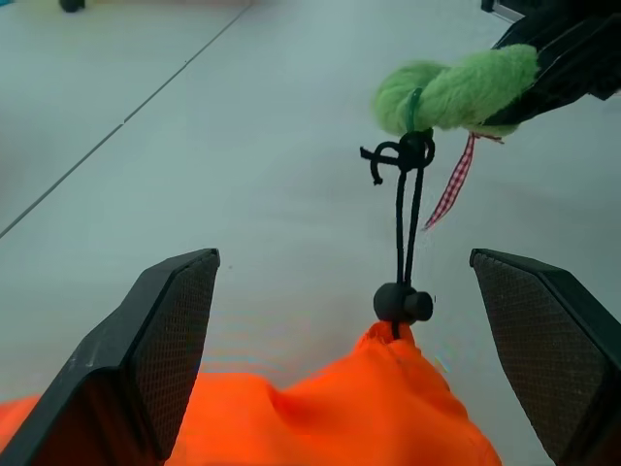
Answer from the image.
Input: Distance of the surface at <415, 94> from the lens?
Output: 13.5 centimeters
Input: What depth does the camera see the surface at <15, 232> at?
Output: 18.2 centimeters
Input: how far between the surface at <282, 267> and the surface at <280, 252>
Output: 0.8 centimeters
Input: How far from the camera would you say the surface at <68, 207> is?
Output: 19.4 centimeters
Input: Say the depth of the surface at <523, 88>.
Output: 13.0 centimeters
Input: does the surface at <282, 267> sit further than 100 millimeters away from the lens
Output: Yes
